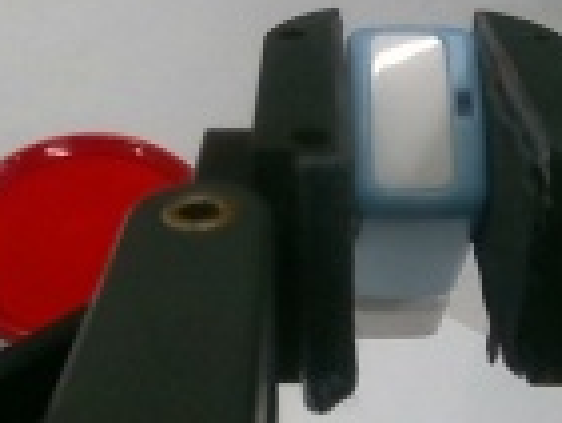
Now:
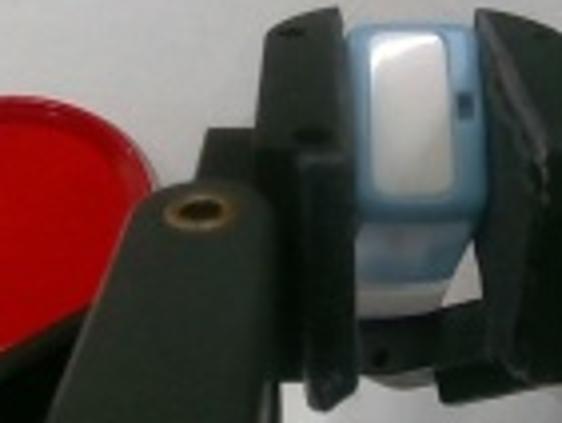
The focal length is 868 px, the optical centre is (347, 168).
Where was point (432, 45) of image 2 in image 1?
moved
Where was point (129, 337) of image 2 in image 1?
on the gripper
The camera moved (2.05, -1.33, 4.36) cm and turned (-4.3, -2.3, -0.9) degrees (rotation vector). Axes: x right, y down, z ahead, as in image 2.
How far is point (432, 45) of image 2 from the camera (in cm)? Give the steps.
Same point in image 1: it moved, so can't triangulate
Estimated depth ≈ 10.6 cm
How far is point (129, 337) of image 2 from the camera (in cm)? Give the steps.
Same point in image 1: it moves with the camera, so can't triangulate
Estimated depth ≈ 6.3 cm
